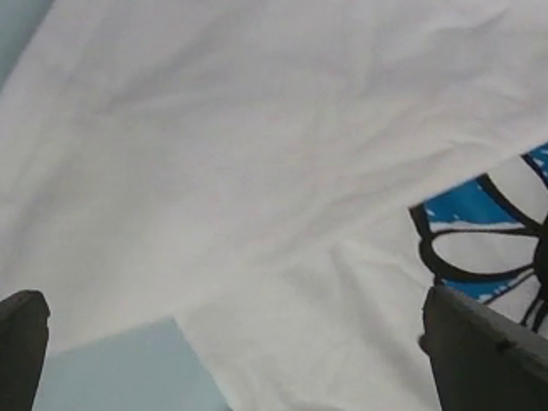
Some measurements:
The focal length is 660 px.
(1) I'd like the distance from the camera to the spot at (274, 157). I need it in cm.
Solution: About 33.9 centimeters from the camera.
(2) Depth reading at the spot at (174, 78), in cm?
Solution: The depth is 31.9 centimeters.
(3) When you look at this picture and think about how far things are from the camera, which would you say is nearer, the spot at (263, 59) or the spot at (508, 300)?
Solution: Pretty sure it's the spot at (263, 59).
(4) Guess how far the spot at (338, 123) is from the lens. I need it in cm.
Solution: The depth is 34.5 centimeters.
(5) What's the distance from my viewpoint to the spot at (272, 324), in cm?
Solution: It's 35.3 centimeters away.
